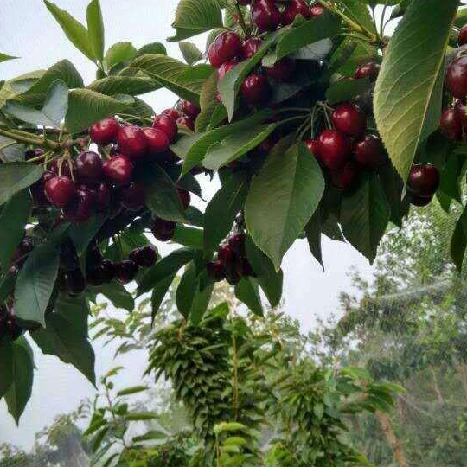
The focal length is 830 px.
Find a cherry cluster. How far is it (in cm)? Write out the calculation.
Location: (231, 260)
Edges: (220, 281), (241, 232)
Span in pixels = √((241 - 220)² + (281 - 232)²) = 53 px
Real span ≈ 5.0 cm
Distance from the camera = focal length · real span / span in pixels = 830 · 5.0 / 53 = 78.3 cm
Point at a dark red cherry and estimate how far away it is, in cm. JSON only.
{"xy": [463, 75], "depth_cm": 47.9}
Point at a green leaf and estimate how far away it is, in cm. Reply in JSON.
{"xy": [417, 62], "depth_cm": 44.2}
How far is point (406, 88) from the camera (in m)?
0.442
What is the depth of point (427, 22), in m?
0.441
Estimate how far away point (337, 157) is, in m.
0.573
